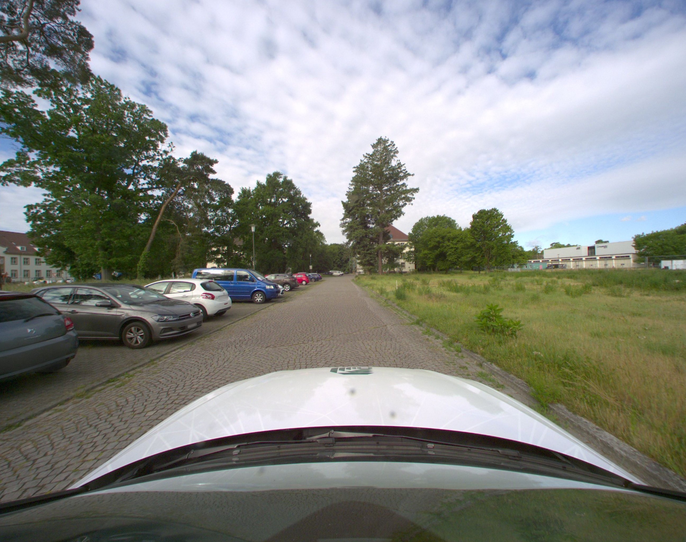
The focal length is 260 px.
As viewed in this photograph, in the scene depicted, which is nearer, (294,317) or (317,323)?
(317,323)

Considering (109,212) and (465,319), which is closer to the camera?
(465,319)

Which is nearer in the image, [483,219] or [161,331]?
[161,331]

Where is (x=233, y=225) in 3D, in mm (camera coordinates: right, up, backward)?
(-23275, 8846, -52068)

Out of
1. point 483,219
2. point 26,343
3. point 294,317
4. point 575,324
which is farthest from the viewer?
point 483,219

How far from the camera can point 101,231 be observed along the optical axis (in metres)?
34.1

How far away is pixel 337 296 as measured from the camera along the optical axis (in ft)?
54.8

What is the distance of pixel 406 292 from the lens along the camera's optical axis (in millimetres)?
13596

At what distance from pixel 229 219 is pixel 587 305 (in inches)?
2152

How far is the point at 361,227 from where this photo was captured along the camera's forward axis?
54819 mm

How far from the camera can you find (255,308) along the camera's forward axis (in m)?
12.0

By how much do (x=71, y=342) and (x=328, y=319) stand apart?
555 centimetres

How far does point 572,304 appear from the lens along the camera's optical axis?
377 inches

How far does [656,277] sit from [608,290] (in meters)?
3.25

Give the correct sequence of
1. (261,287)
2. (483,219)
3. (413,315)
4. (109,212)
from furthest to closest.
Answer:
(483,219) → (109,212) → (261,287) → (413,315)

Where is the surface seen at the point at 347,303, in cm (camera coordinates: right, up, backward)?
(-3, -163, -1264)

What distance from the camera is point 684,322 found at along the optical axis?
612 cm

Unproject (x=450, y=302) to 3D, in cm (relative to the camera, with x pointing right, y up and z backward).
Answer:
(414, -133, -1036)

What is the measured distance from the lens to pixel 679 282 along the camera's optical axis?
11.5m

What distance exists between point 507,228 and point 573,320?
134ft

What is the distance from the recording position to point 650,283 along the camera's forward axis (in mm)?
12262

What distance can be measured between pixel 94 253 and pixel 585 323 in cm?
4712

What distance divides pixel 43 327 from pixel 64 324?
32 cm
